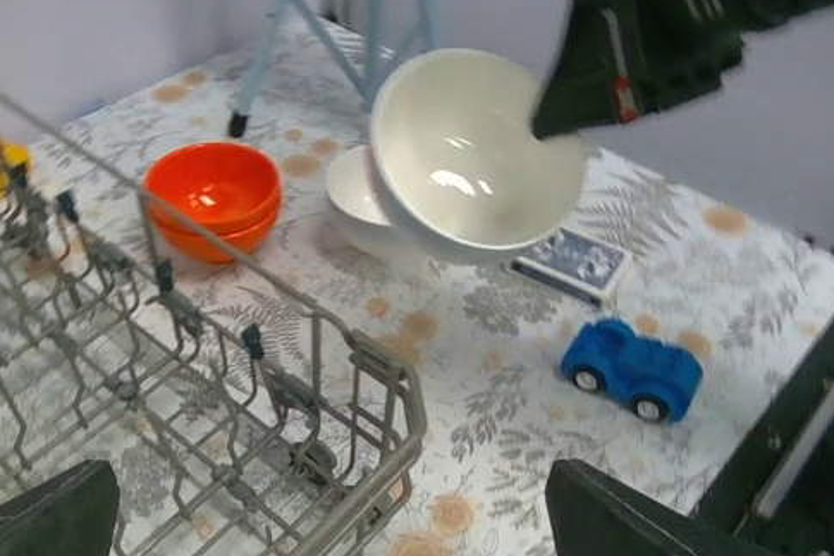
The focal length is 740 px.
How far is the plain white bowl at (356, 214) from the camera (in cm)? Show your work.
Physical size ~ 9.9 cm
Edges: (336, 158), (387, 260)
Size in pixels = sqrt((387 - 336)**2 + (260 - 158)**2) = 114 px
Depth = focal length * physical size / size in pixels = 740 * 9.9 / 114 = 64.3 cm
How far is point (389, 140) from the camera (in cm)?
39.4
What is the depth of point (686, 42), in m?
0.32
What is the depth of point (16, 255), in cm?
63.9
